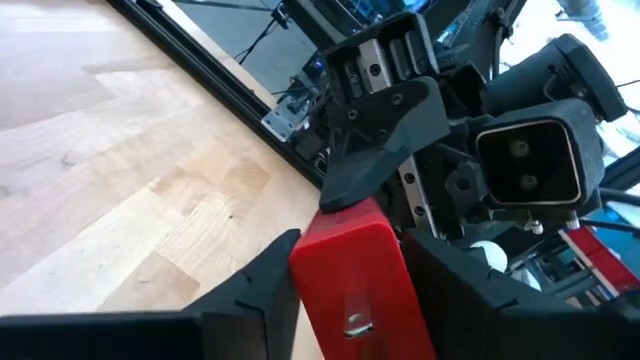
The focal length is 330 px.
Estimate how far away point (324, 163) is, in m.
0.547
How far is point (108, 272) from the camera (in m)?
0.229
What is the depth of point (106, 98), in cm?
33.6
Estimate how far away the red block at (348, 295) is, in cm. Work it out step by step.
Actual span ≈ 2.7 cm
Endpoints: (306, 310), (408, 275)
Apparent span = √((408 − 306)² + (310 − 275)²) = 108 px
Depth = focal length × actual span ÷ apparent span = 330 × 2.7 ÷ 108 = 8.3 cm
